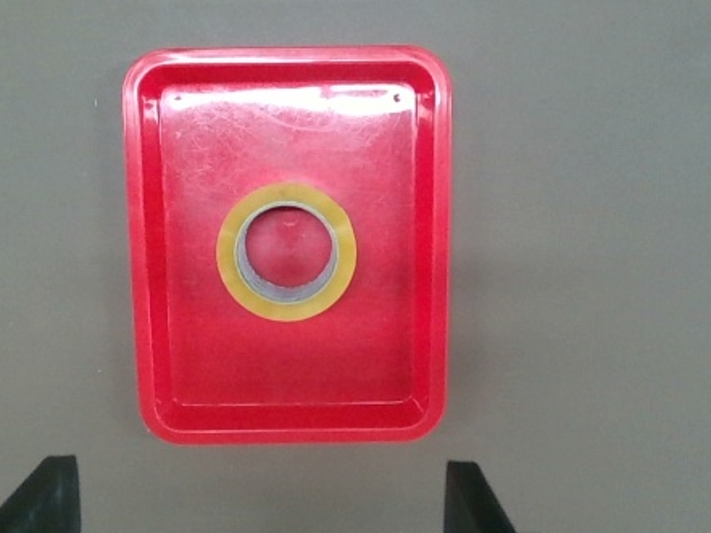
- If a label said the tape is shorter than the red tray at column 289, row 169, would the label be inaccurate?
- no
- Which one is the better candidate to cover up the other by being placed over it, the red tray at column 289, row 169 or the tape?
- the red tray
